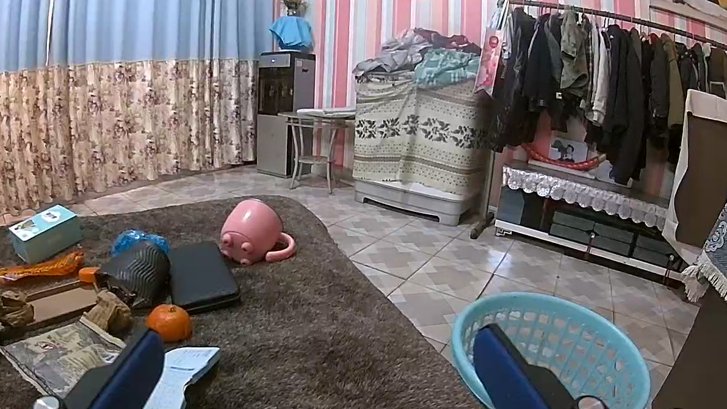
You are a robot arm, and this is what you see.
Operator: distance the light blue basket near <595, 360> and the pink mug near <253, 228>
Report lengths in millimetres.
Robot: About 503 millimetres, straight-line.
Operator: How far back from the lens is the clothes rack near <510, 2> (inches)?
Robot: 66.3 inches.
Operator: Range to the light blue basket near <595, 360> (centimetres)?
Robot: It's 36.8 centimetres away.
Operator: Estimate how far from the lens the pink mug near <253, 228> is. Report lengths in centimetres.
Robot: I'd say 50.1 centimetres.
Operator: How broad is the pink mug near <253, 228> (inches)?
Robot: Around 3.4 inches across.
